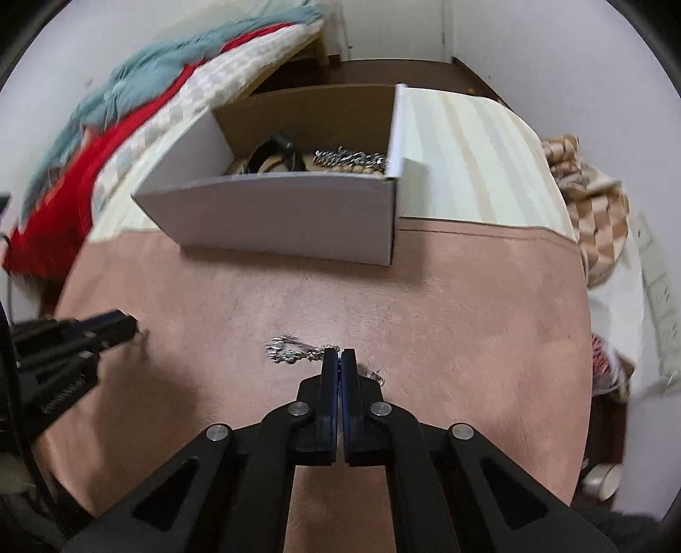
which of the spot at pixel <528, 361> and the spot at pixel <185, 175> does the camera see from farther away
the spot at pixel <185, 175>
So which is further, the spot at pixel <481, 266> or the spot at pixel <410, 183>?
the spot at pixel <410, 183>
Depth reading at the spot at pixel <434, 226>?
17.1 centimeters
